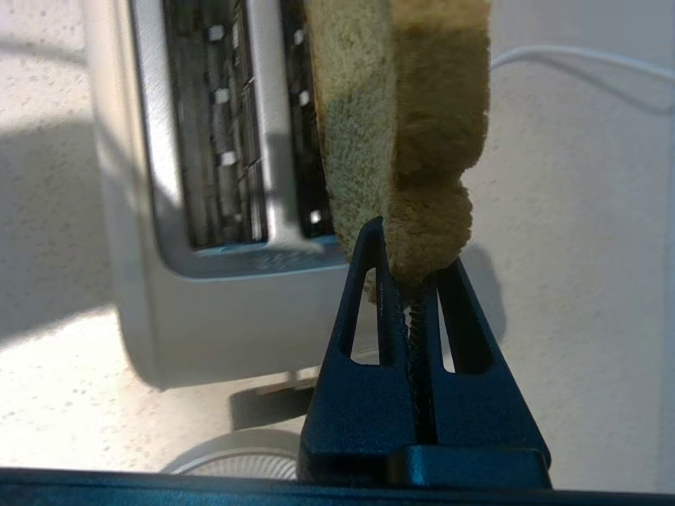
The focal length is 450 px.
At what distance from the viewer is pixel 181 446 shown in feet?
1.057

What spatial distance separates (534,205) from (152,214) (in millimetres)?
346

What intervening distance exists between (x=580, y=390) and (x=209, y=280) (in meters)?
0.397

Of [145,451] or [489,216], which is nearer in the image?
[145,451]

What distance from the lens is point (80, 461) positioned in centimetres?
30.4

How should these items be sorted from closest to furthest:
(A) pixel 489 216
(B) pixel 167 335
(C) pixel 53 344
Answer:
(B) pixel 167 335, (C) pixel 53 344, (A) pixel 489 216

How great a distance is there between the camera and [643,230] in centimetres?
44.5

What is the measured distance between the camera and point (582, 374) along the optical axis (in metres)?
0.424

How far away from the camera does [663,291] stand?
0.455 m

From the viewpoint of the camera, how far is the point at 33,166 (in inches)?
11.65

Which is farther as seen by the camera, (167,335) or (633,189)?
(633,189)

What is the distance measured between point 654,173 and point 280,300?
0.449m

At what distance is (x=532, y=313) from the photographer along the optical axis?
406 mm

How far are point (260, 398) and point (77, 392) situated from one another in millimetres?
181

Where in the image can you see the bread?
(398,126)

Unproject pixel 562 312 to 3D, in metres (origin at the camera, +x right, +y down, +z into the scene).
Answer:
(0.210, 0.056, 0.416)

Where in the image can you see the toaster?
[215, 183]

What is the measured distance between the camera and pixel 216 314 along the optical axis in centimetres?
16.9

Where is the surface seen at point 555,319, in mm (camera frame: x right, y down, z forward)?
(203, 62, 414)
